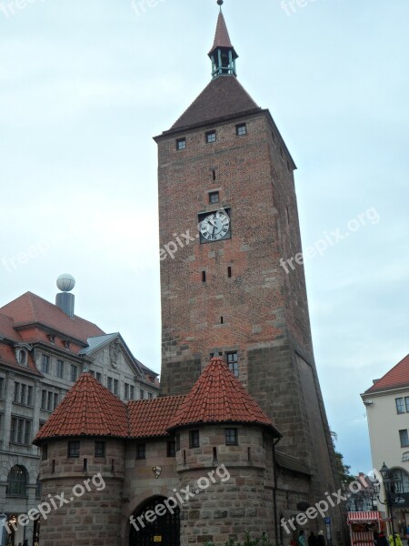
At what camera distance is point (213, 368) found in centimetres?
2453

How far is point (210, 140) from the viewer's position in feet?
117

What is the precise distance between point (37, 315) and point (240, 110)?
904 inches

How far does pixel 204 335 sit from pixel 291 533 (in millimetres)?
10397

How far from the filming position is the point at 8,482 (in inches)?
1629

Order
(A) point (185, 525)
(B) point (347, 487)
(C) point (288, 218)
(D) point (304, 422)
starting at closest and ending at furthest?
1. (A) point (185, 525)
2. (D) point (304, 422)
3. (C) point (288, 218)
4. (B) point (347, 487)

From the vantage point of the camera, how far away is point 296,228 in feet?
124

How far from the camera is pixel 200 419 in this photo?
22031 millimetres

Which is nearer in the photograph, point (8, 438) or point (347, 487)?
point (8, 438)

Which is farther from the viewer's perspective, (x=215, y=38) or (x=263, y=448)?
(x=215, y=38)

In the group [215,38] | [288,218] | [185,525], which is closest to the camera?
[185,525]

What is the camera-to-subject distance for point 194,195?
3478 cm

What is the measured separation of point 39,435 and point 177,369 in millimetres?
9603

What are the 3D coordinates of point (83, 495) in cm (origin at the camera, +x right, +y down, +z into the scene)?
(-418, 765, 2258)

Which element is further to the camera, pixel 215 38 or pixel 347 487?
pixel 347 487

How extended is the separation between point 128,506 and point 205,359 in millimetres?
9369

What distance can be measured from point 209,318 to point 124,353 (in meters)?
26.8

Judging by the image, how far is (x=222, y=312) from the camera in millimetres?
31906

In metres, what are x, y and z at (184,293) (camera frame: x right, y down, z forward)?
(-0.99, 1.03, 33.12)

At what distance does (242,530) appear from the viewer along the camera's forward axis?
21.0m

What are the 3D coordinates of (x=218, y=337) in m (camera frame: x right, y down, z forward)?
(0.68, 3.09, 31.62)

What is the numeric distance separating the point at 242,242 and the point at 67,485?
49.2 ft

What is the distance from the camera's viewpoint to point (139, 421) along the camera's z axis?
2497 centimetres
